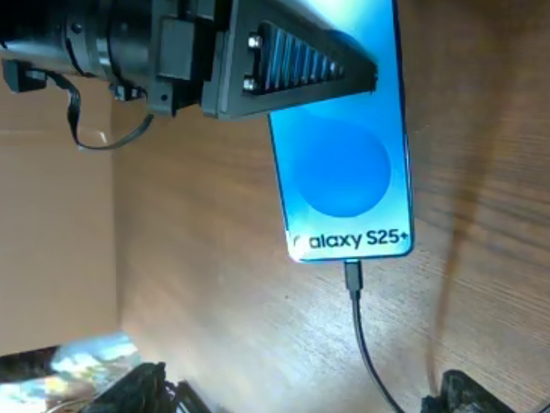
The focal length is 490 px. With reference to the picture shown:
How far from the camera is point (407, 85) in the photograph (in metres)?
0.30

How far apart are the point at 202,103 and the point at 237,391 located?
39.2 centimetres

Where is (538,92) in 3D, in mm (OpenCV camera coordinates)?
(129, -56, 231)

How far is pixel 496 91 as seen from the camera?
0.25 m

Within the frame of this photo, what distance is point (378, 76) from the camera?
0.25m

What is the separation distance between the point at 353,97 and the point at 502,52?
80 mm

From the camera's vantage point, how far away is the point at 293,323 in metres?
0.44

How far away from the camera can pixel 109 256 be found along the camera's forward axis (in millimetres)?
973

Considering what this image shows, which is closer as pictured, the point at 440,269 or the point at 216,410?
the point at 440,269

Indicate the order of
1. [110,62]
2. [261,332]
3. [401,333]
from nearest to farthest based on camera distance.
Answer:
[110,62], [401,333], [261,332]

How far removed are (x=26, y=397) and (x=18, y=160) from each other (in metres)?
2.08

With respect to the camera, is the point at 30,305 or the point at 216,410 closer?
the point at 216,410

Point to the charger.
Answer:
(353, 287)

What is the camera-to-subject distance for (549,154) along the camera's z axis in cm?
22.9

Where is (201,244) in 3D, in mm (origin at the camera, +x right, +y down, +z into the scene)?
(-89, 47, 607)

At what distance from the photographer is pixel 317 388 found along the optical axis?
1.353 feet

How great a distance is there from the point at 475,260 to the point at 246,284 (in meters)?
0.28

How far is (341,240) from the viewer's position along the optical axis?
0.919 ft
